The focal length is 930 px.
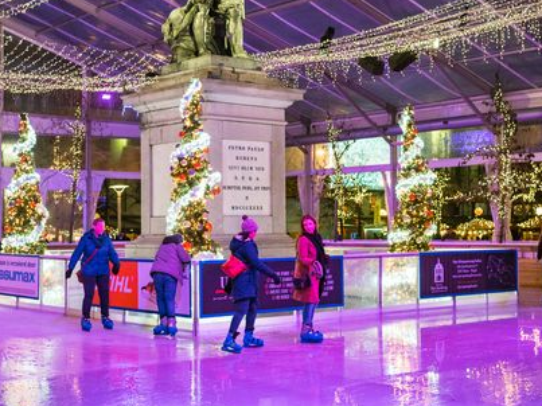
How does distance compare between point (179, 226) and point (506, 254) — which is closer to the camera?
point (179, 226)

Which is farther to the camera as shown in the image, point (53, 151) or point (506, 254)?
point (53, 151)

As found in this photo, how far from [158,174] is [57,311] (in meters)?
3.06

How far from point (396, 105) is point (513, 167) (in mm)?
5060

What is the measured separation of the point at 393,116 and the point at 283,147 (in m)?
20.2

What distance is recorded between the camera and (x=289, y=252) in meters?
13.8

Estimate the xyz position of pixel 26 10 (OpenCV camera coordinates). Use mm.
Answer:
(-8810, -6946, 33226)

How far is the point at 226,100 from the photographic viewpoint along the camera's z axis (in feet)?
44.2

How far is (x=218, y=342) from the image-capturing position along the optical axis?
11258mm

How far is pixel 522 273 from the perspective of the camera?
21.8 metres

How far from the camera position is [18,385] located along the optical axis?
8.26m

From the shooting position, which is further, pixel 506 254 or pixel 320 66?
pixel 320 66

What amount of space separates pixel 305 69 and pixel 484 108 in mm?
6049

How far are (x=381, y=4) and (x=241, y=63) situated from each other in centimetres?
1239

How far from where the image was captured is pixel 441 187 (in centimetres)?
3278

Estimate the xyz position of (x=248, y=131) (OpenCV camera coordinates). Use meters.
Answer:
(-0.34, -1.07, 13.72)

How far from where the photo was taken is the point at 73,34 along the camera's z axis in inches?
1337

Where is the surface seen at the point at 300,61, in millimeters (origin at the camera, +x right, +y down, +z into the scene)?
(870, -4177, 27275)

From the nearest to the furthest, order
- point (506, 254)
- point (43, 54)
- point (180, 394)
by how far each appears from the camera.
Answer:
point (180, 394), point (506, 254), point (43, 54)

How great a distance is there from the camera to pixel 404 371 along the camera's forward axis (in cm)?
882

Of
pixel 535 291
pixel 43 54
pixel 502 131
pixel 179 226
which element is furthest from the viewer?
pixel 43 54

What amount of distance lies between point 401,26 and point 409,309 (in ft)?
39.2

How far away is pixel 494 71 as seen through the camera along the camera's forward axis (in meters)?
29.0
